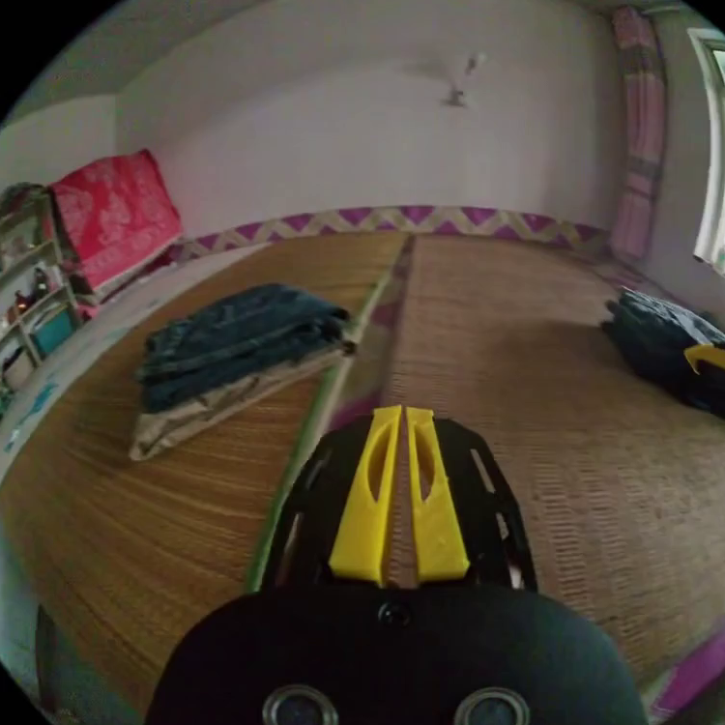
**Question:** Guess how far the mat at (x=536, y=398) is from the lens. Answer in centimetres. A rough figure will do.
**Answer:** 43 centimetres

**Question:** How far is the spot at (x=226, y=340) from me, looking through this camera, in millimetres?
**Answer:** 483 millimetres

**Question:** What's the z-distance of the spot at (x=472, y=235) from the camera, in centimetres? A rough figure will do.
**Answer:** 184 centimetres

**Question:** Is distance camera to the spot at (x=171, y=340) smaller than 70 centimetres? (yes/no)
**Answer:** yes

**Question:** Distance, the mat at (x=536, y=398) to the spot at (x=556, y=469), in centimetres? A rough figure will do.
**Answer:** 16 centimetres

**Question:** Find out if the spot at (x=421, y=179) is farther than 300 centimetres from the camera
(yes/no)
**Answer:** no

